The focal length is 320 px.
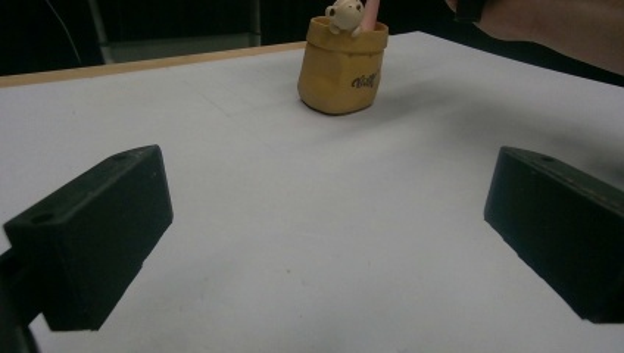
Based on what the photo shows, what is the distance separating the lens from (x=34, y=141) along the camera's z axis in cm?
23.1

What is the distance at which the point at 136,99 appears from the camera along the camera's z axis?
11.92 inches

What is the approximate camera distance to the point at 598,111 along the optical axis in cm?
39.1

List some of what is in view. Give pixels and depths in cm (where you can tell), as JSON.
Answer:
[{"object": "white sheet", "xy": [328, 183], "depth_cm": 22.3}, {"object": "pot", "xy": [339, 75], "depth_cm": 28.9}, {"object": "brush handle", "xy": [371, 11]}, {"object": "bear", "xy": [346, 13], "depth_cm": 25.6}]

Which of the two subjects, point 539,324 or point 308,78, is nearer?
point 539,324

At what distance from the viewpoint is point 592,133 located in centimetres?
33.7

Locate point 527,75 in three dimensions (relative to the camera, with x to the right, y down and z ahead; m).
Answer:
(0.336, -0.155, 0.489)

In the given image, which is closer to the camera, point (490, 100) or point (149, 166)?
point (149, 166)

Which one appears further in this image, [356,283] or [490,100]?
[490,100]

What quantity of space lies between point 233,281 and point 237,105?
205 millimetres

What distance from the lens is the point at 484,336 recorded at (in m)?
0.14

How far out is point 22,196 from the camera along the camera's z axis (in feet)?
0.61

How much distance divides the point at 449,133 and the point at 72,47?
1.58 meters

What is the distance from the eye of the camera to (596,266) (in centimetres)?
6.1

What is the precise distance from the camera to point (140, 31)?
4.867ft

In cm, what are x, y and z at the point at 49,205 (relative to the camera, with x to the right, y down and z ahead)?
(-4.7, 0.5, 5.7)

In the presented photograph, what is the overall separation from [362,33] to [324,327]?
0.779 feet

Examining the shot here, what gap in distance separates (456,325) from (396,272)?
3.5cm
